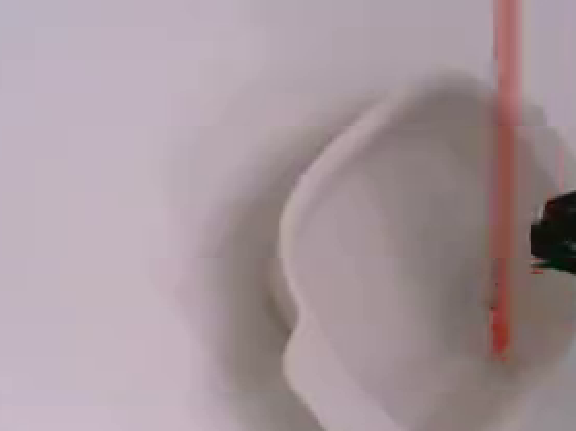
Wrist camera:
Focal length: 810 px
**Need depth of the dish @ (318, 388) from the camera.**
29.2 centimetres.

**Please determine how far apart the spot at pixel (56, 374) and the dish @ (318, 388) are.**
9.5 centimetres.

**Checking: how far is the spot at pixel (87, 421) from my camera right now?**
28.1 centimetres.

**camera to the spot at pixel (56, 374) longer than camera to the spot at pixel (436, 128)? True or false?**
False.

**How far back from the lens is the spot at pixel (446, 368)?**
38.7 centimetres.

